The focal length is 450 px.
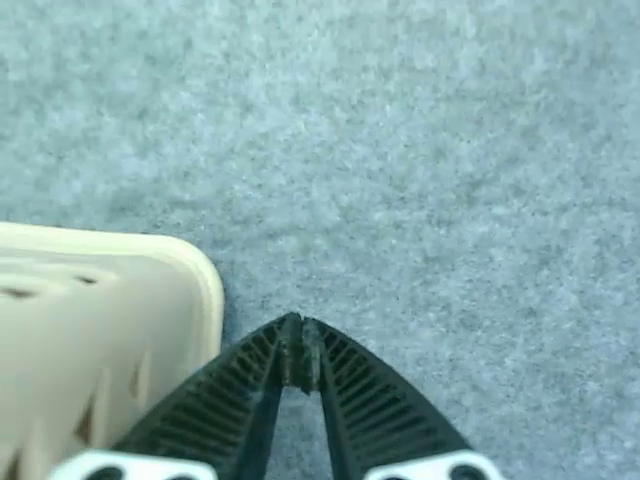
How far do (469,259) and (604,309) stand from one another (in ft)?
0.16

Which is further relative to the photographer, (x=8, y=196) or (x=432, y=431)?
(x=8, y=196)

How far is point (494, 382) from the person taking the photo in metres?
0.15

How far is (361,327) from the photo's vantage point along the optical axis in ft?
0.49

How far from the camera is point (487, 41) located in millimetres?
146

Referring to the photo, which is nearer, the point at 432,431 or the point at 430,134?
the point at 432,431

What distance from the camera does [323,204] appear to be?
0.483 ft

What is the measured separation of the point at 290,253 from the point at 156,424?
0.07 metres

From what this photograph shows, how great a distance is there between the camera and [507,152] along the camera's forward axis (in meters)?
0.15

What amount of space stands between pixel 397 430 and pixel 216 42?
123 millimetres

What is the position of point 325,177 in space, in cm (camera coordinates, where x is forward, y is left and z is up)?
(14.7, 0.2, 2.1)

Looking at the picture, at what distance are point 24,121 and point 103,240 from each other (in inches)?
1.76

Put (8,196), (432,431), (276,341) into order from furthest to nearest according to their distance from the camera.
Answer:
(8,196) > (276,341) > (432,431)

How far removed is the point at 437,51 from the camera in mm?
145

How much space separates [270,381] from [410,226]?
0.231 ft

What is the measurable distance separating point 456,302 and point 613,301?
0.178ft

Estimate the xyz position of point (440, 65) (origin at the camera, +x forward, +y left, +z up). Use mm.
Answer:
(146, -35, 56)

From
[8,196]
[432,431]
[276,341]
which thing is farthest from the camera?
[8,196]

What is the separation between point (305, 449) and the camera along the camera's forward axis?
0.15 metres

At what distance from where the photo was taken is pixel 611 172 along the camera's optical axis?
15.1 centimetres

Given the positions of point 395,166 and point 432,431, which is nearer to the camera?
point 432,431

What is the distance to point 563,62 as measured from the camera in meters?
0.15

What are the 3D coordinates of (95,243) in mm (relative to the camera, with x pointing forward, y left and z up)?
(139, 72, -1)
